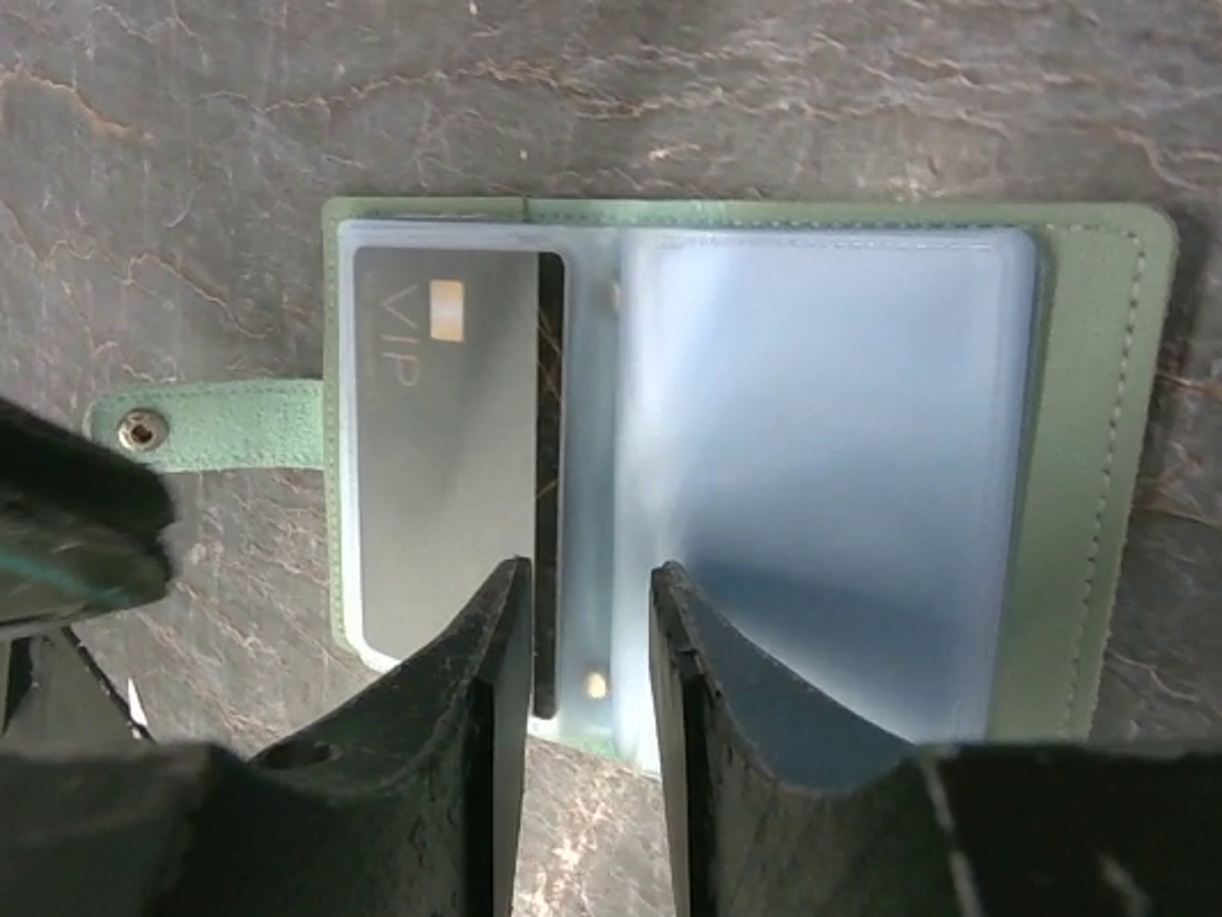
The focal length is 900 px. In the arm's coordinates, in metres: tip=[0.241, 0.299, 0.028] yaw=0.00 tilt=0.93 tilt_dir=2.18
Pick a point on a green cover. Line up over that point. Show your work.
Green cover: pixel (1106, 253)
Going straight down, the gripper lands at: (618, 570)
Offset right in the picture ≈ 0.070 m
Offset up in the picture ≈ 0.051 m
Picture right, in the arm's axes = (cos(yaw), sin(yaw)) = (cos(0.00), sin(0.00)) = (1.000, 0.000)
Picture up, in the arm's axes = (-sin(yaw), cos(yaw)) = (0.000, 1.000)
Move = offset right * picture right + offset up * picture up = 0.070 * (1.000, 0.000) + 0.051 * (0.000, 1.000) = (0.070, 0.051) m
Goal = tip + move = (0.241, 0.299) + (0.070, 0.051) = (0.311, 0.350) m
Length of the move = sqrt(0.070^2 + 0.051^2) = 0.087 m
Already lined up (within 0.02 m)? 0.087 >= 0.02, so no
